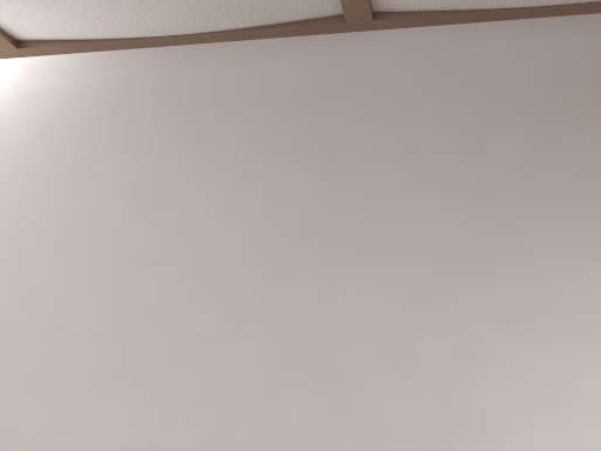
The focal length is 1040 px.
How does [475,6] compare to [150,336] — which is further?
[150,336]

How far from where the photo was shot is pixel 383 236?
13.6ft

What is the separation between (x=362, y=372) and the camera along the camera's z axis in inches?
160

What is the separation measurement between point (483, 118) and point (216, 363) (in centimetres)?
142

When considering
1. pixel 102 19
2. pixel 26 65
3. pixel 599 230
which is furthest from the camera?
pixel 26 65

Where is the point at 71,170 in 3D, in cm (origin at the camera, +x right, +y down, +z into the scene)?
(-98, -23, 438)

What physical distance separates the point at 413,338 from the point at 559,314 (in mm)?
541

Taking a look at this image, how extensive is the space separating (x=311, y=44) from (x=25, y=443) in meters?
2.03

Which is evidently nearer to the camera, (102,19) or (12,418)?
(102,19)

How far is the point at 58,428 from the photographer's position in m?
4.19

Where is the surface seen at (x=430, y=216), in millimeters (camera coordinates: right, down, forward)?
(501, -32, 4146)

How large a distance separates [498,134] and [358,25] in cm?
71

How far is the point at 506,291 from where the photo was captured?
160 inches

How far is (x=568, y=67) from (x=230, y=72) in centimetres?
133

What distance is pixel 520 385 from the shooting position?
399cm

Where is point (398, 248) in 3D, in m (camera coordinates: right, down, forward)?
(0.38, 0.09, 4.14)

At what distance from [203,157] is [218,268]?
0.47m

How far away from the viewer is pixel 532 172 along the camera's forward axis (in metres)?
4.13

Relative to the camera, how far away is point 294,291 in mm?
4163

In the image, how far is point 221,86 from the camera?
436cm

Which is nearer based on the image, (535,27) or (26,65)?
(535,27)

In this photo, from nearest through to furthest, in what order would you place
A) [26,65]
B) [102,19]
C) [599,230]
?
[102,19] → [599,230] → [26,65]

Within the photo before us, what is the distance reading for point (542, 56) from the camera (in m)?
4.20
